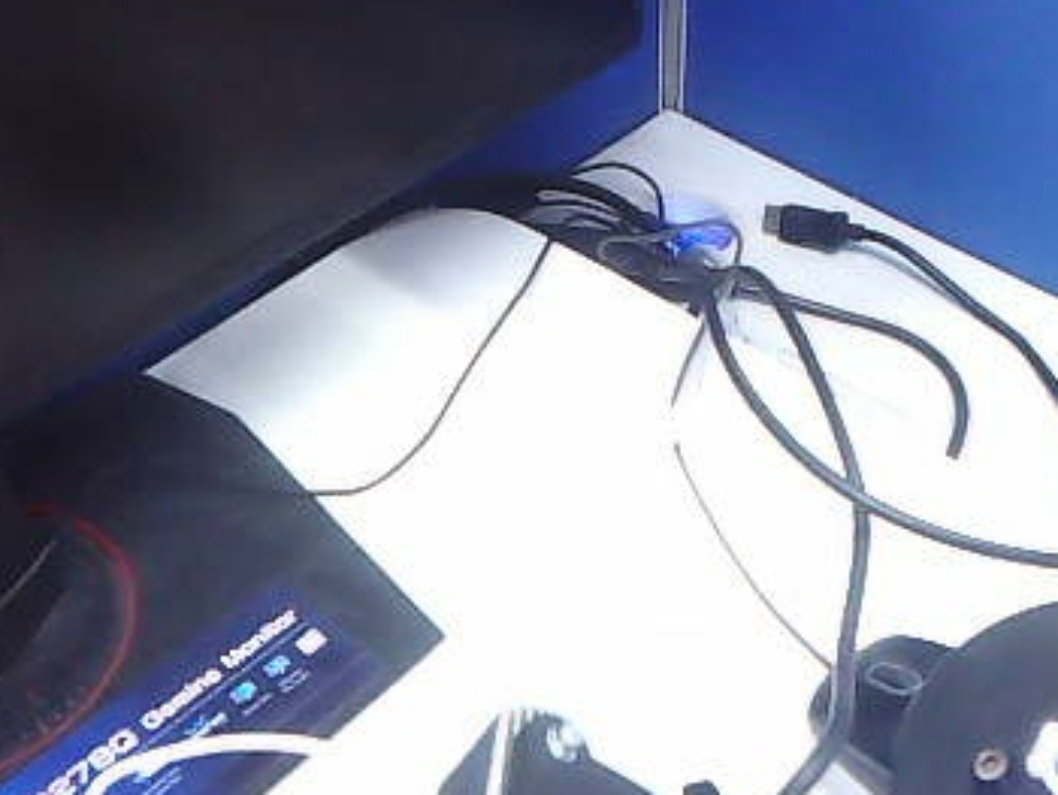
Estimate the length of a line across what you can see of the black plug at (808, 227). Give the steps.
Actual size ≈ 5.4 cm
Opposite edges: (767, 222), (862, 235)
Size in the image = sqrt((862 - 767)^2 + (235 - 222)^2) = 96 px
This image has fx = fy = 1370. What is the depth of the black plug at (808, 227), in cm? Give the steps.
Distance = focal length * actual size / size in the image = 1370 * 5.4 / 96 = 77.1 cm
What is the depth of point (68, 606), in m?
0.50
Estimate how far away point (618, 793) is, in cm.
26.4
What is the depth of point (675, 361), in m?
0.62
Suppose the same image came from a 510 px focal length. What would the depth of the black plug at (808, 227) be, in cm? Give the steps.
Distance = focal length * actual size / size in the image = 510 * 5.4 / 96 = 28.7 cm
